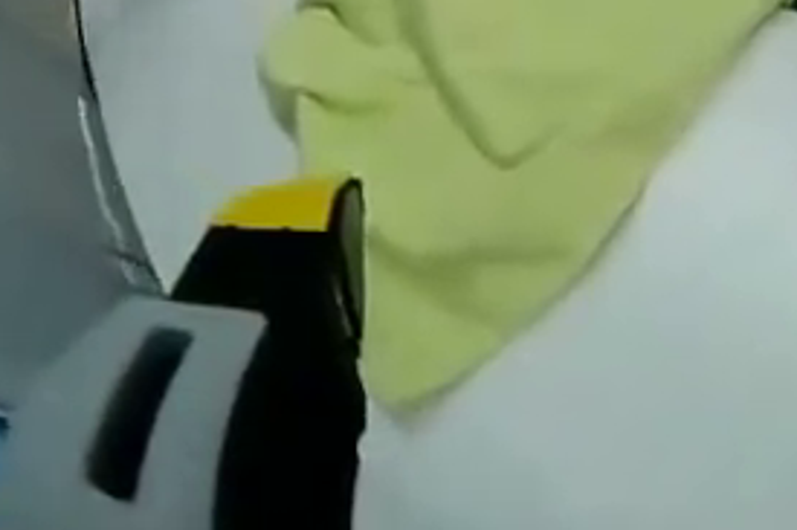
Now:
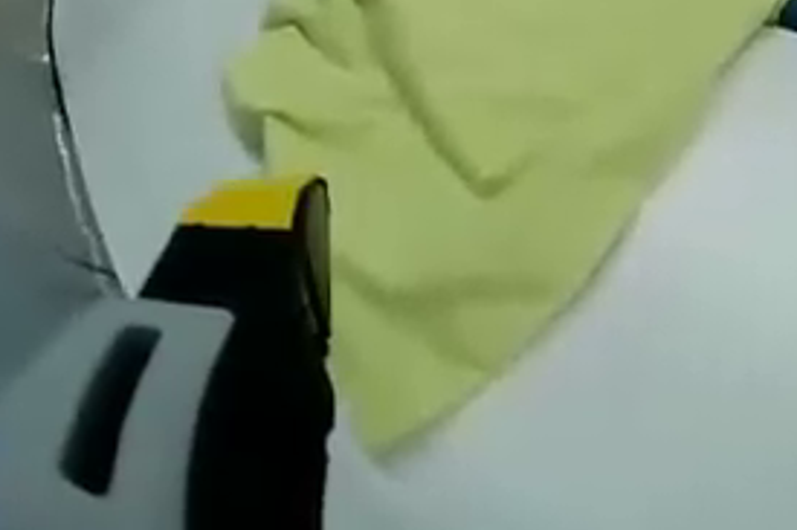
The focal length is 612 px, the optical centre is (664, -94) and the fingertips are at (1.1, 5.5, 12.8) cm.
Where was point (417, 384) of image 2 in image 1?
[437, 346]
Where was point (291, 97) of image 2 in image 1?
[323, 75]
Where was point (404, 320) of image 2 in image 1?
[425, 284]
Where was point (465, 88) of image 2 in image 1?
[488, 67]
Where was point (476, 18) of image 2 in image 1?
[502, 0]
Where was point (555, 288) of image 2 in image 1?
[569, 254]
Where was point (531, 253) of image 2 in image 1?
[548, 222]
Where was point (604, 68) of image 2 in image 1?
[622, 47]
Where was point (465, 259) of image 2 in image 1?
[484, 227]
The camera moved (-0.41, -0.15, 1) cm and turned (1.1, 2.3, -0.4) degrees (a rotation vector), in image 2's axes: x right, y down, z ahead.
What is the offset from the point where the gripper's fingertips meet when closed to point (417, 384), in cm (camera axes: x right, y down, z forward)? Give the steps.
In image 1: (437, 346)
Lens distortion: too large to triangulate
Depth ≈ 14.0 cm
Right of the camera ≈ -8.0 cm
Down from the camera ≈ 15.4 cm
From the fingertips = (right, down, depth) − fingertips = (-8.0, 15.4, 14.0) − (1.1, 5.5, 12.8) = (-9.1, 9.9, 1.2) cm
Between the fingers? no
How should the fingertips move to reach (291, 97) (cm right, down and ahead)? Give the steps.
In image 1: (323, 75)
Lens distortion: too large to triangulate
Depth ≈ 23.0 cm
Right of the camera ≈ -16.9 cm
Down from the camera ≈ 8.6 cm
From the fingertips = (right, down, depth) − fingertips = (-16.9, 8.6, 23.0) − (1.1, 5.5, 12.8) = (-18.0, 3.1, 10.2) cm
Between the fingers? no
